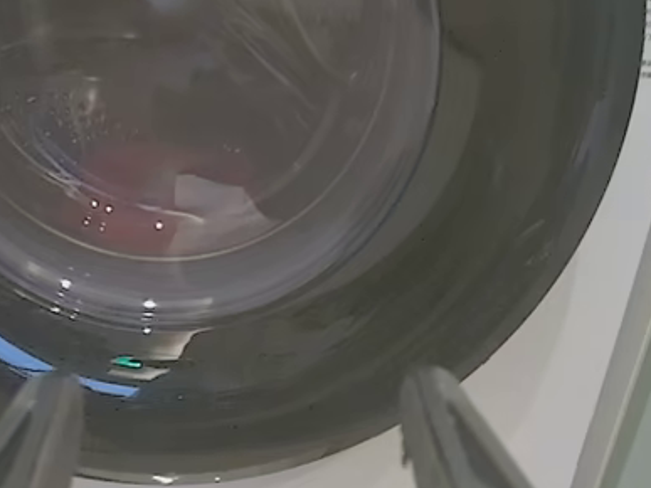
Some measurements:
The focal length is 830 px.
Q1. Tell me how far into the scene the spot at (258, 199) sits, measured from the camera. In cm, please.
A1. 50.0 cm

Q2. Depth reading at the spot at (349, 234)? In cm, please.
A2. 50.1 cm

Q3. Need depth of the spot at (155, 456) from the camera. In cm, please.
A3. 50.5 cm

